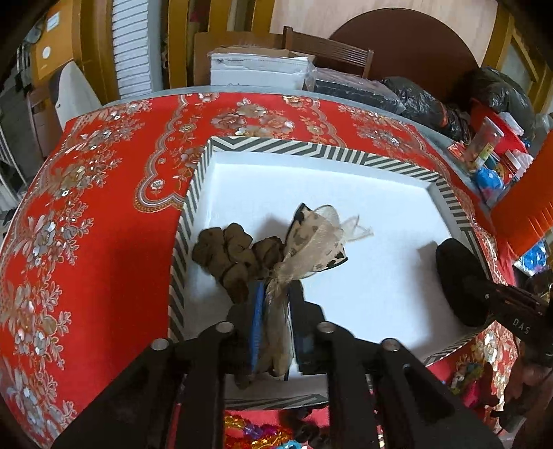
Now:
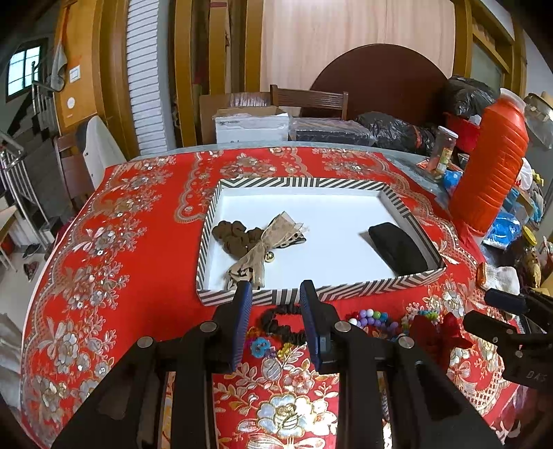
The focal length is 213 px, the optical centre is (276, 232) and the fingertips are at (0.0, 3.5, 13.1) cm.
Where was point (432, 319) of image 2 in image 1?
[475, 376]
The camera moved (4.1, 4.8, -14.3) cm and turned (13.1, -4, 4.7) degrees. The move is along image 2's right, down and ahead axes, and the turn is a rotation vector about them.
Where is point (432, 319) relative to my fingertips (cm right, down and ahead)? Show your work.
In image 1: (475, 376)
Lens distortion: too large to triangulate
Depth by eye ≈ 19.8 cm
Right of the camera ≈ 19.6 cm
Down from the camera ≈ 11.0 cm
Offset = (right, down, depth) - fingertips = (19.6, 11.0, 19.8) - (0.0, 3.5, 13.1) = (19.6, 7.5, 6.7) cm
Between the fingers? no
